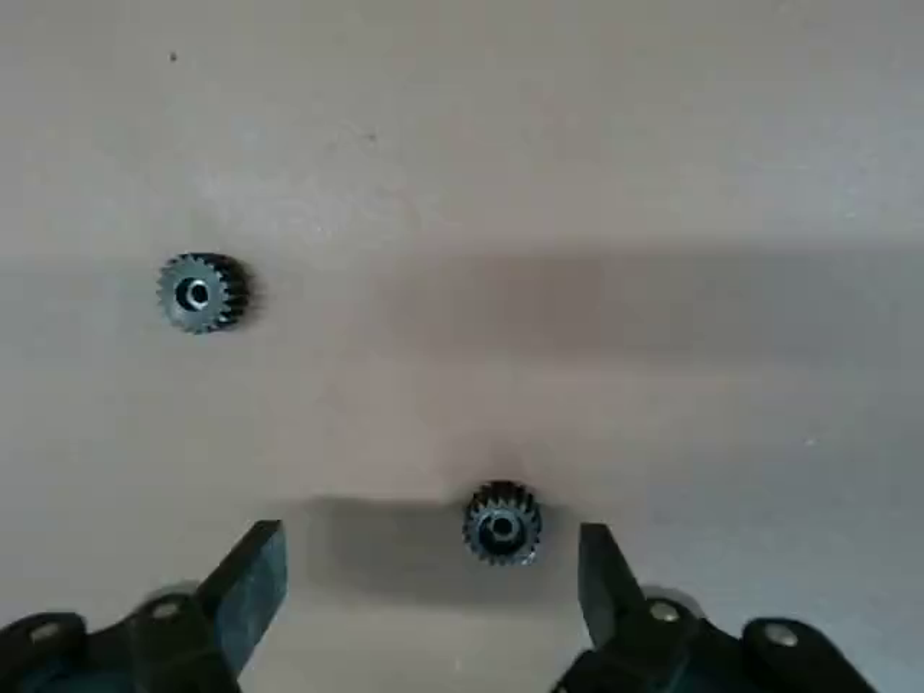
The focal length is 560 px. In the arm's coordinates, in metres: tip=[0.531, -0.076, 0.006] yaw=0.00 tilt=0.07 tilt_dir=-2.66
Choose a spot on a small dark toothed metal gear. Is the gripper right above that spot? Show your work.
Small dark toothed metal gear: pixel (501, 527)
Going straight down, the gripper lands at: (438, 521)
Gap right in the image ≈ 0.018 m
Gap up in the image ≈ 0.002 m
Image right, in the arm's axes = (cos(yaw), sin(yaw)) = (cos(0.00), sin(0.00)) = (1.000, 0.000)
Image up, in the arm's axes = (-sin(yaw), cos(yaw)) = (0.000, 1.000)
Move = gap right × image right + gap up × image up = 0.018 × (1.000, 0.000) + 0.002 × (0.000, 1.000) = (0.018, 0.002) m
Target = tip + move = (0.531, -0.076) + (0.018, 0.002) = (0.549, -0.074) m
Distance to move = √(0.018² + 0.002²) = 0.018 m
Lined up (within 0.02 m)? 0.018 < 0.02, so yes
